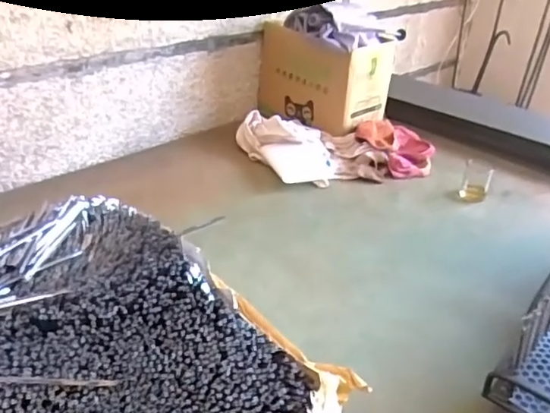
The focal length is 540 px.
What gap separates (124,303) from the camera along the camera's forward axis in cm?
61.5

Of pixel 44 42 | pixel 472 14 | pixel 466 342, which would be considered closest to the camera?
pixel 466 342

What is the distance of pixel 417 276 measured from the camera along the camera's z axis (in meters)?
0.87

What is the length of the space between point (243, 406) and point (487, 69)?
171.1cm

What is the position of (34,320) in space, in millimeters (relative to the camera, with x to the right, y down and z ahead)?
(-254, 121, 572)

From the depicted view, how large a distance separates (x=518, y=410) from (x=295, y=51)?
0.97m

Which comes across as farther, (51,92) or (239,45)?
(239,45)

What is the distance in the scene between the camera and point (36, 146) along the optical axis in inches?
42.77

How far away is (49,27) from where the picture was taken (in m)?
1.01

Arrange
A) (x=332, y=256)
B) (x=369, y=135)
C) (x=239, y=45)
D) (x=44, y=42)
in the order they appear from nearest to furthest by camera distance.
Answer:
(x=332, y=256), (x=44, y=42), (x=369, y=135), (x=239, y=45)

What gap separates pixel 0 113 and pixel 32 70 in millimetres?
100

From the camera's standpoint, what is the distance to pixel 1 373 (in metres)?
0.52

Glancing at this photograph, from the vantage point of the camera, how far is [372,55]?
124.5 centimetres

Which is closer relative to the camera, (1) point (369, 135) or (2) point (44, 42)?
(2) point (44, 42)

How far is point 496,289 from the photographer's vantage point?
831 millimetres

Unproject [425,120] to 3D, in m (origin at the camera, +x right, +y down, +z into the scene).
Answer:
(0.409, -0.233, 1.468)

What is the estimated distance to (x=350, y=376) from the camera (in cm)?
58.3

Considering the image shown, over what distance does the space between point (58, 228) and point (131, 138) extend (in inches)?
21.03

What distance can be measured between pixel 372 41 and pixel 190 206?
59.1cm

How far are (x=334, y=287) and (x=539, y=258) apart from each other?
33.5 centimetres

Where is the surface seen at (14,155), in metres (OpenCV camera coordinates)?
(-0.508, -0.100, 1.057)

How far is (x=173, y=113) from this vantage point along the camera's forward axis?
4.269ft
